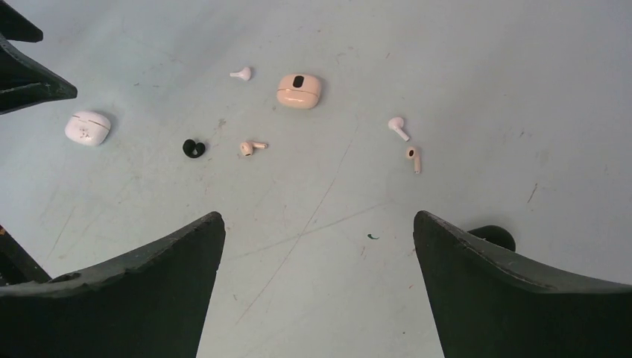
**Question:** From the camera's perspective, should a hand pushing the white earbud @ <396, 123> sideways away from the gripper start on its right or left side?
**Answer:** Left

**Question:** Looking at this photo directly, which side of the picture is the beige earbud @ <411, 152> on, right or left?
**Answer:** Right

